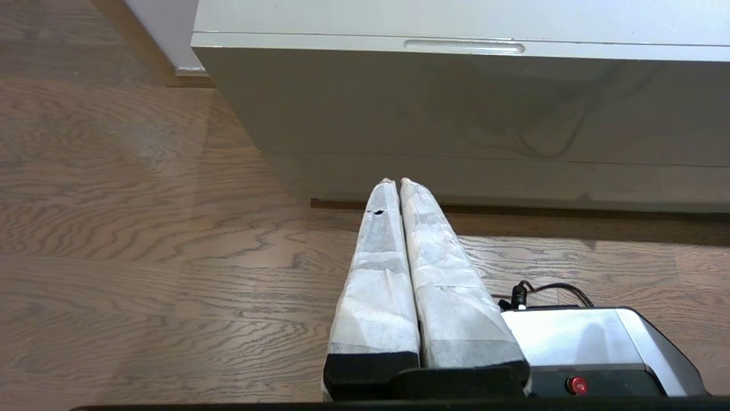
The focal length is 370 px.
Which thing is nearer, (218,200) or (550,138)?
(550,138)

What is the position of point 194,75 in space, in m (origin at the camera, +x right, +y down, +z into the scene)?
(-0.473, -0.374, 1.028)

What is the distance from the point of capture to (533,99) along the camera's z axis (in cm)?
44.6

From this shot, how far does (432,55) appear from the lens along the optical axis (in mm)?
382

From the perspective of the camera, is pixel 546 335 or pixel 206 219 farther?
pixel 206 219

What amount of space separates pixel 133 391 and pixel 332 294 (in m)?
0.519

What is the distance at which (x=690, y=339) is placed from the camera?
0.869 metres

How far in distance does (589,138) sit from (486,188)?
0.242 meters

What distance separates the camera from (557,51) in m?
0.376

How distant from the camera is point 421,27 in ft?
1.254

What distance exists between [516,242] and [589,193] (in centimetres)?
22.6

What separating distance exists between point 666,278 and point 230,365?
3.543 ft

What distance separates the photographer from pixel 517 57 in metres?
0.380

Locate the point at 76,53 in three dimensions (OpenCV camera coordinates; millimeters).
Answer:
(-872, -476, 1120)

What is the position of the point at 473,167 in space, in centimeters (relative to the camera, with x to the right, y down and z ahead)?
(19.1, -7.7, 66.1)

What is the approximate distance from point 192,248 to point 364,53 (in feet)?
2.477

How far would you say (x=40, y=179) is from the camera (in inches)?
39.61

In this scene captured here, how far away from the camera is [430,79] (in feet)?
1.372

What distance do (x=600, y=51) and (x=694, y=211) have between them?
0.744 m

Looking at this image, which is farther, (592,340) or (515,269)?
(515,269)

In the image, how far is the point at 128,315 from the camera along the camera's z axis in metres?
0.905
